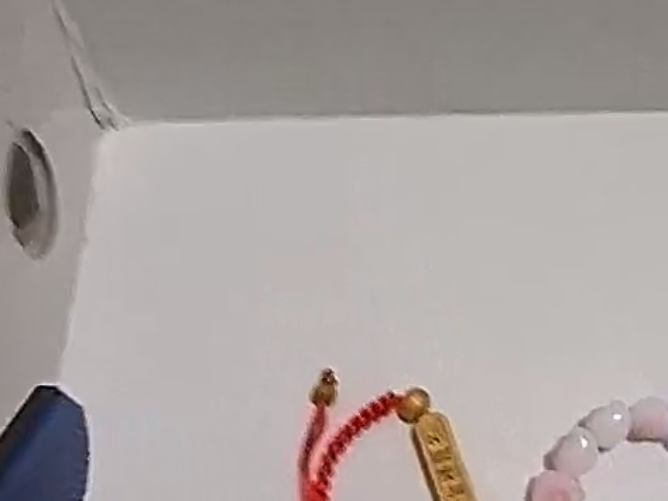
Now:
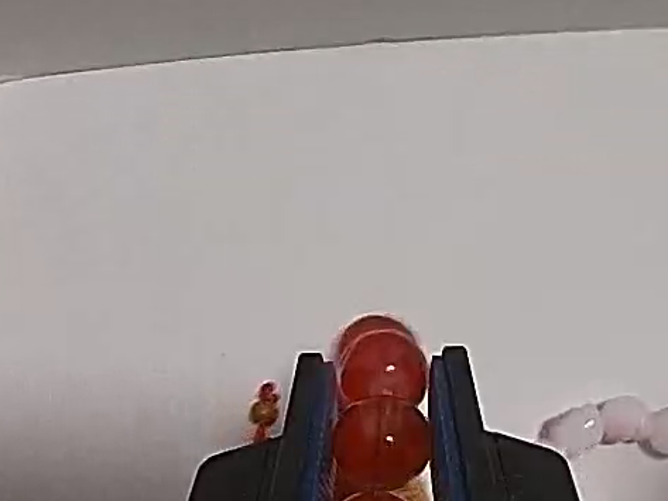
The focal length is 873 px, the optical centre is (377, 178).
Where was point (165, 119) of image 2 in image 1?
[273, 161]
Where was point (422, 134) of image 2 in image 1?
[488, 186]
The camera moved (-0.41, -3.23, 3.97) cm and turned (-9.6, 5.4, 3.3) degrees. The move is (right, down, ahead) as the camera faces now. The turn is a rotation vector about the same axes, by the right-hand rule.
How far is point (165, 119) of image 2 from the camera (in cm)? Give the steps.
Match in image 1: (273, 161)
Lens distortion: small
With the camera's turn undone = (273, 161) rotated by (9.6, -5.4, -3.3) degrees = (181, 20)
Shift in y = 20 - 119 = -99 px
Pixels from centre = 20 - 178 = -158 px
Depth = (focal length · move down - pixels from centre · move ahead) / shift = (873 · (-3.23) - (-158) · 3.97) / (-99) = (-2819.79 - (-627.26)) / (-99) = -2192.53 / (-99) = 22.1 cm
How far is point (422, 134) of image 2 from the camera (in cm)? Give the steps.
Match in image 1: (488, 186)
Lens distortion: small
With the camera's turn undone = (488, 186) rotated by (9.6, -5.4, -3.3) degrees = (402, 35)
Shift in y = 35 - 134 = -99 px
Pixels from centre = 35 - 178 = -143 px
Depth = (focal length · move down - pixels from centre · move ahead) / shift = (873 · (-3.23) - (-143) · 3.97) / (-99) = (-2819.79 - (-567.71)) / (-99) = -2252.08 / (-99) = 22.7 cm
